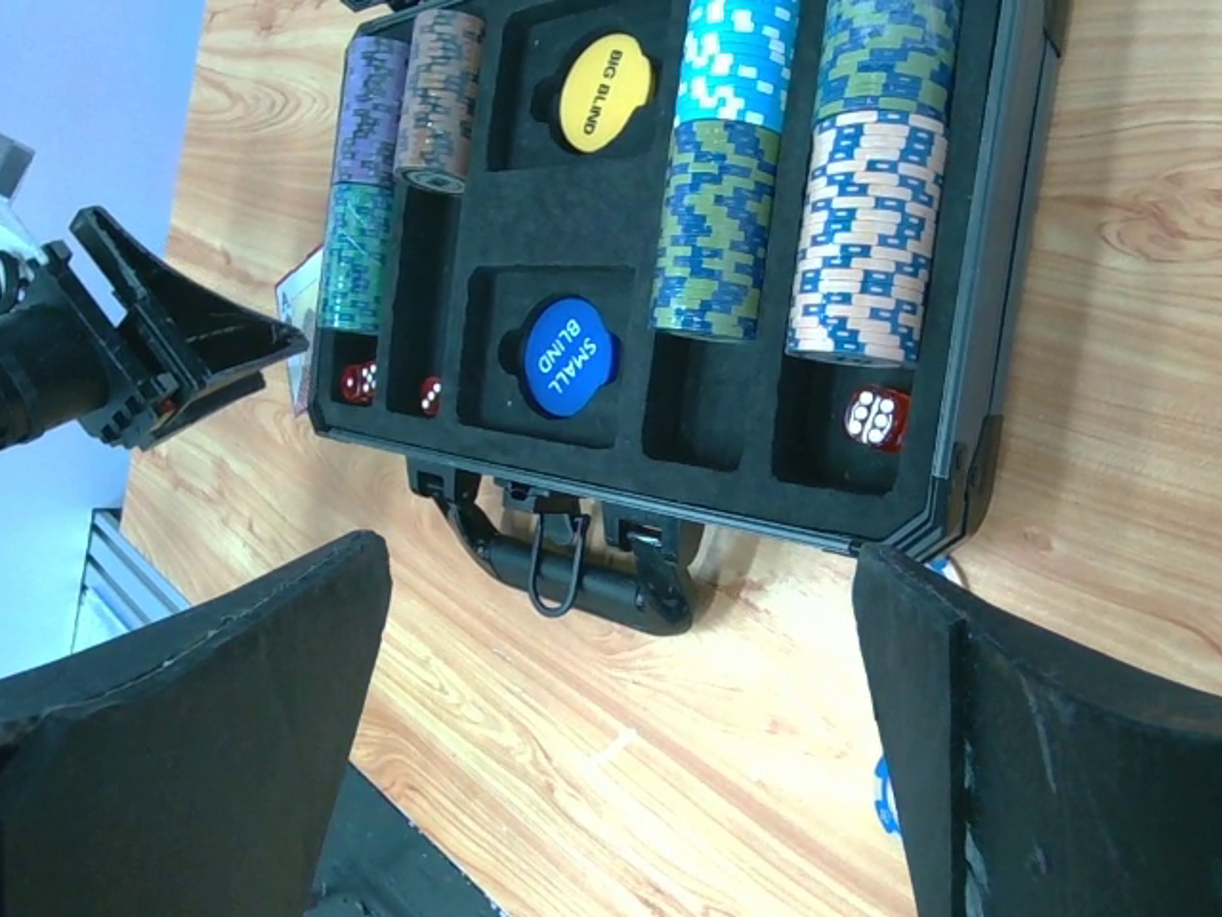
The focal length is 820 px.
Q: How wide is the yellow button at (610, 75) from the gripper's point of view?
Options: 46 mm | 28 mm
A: 46 mm
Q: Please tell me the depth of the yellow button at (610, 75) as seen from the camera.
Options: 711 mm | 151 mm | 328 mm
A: 328 mm
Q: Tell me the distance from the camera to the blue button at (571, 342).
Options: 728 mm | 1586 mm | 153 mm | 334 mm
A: 334 mm
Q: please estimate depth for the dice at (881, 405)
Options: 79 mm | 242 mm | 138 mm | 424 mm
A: 242 mm
